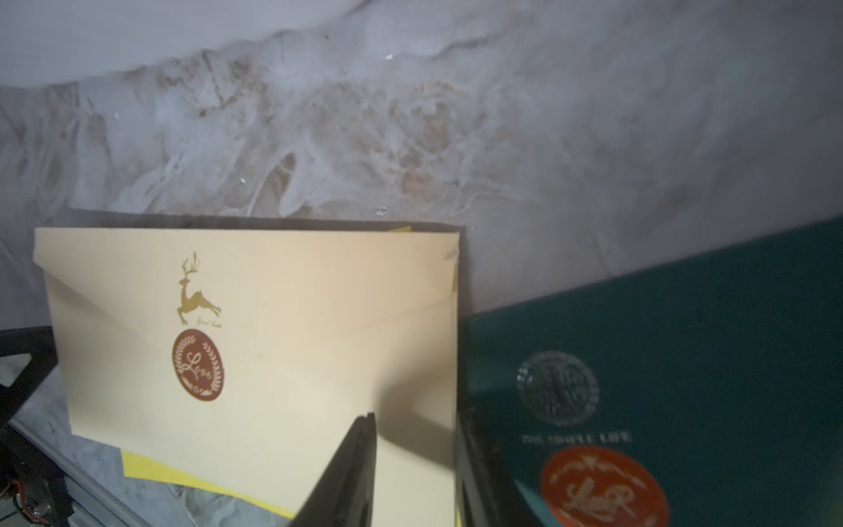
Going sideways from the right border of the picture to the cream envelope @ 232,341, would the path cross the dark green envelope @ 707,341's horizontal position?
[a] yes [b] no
a
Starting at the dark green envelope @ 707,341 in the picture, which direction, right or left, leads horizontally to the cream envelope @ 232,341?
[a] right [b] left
b
